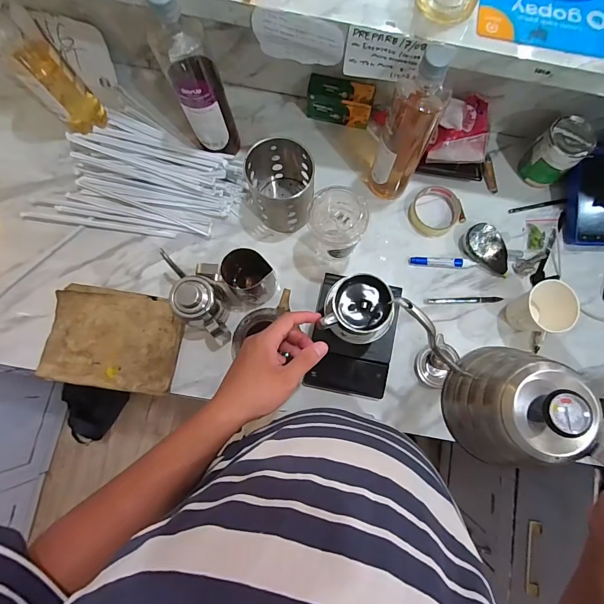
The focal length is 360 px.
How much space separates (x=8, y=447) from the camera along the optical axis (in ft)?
3.793

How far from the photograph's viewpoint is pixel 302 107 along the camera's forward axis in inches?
27.24

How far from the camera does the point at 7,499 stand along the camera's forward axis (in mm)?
1196

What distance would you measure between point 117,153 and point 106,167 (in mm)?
31

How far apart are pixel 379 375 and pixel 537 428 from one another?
29.4cm

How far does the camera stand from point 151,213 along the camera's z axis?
655mm

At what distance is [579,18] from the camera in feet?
1.351

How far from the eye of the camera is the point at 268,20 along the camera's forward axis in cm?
43.6

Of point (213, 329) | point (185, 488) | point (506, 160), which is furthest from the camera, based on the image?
point (506, 160)

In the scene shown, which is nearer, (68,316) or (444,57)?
(444,57)

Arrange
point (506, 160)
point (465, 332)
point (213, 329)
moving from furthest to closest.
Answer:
point (506, 160)
point (465, 332)
point (213, 329)

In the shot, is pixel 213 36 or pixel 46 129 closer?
pixel 213 36

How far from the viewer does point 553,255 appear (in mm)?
606

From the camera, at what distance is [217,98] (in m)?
0.543

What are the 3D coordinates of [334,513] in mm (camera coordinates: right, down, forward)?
(23, 149, 253)

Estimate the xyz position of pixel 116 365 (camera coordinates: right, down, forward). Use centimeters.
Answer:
(-29.4, 10.3, 60.9)

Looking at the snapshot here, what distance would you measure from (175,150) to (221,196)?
109 millimetres

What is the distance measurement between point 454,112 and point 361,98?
0.520 feet

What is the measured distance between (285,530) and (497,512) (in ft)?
2.981

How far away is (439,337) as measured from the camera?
0.587m

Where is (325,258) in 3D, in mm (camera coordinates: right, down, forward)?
(43, -74, 630)

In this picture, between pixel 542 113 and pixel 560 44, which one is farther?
pixel 542 113

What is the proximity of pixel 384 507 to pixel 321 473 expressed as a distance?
55 millimetres
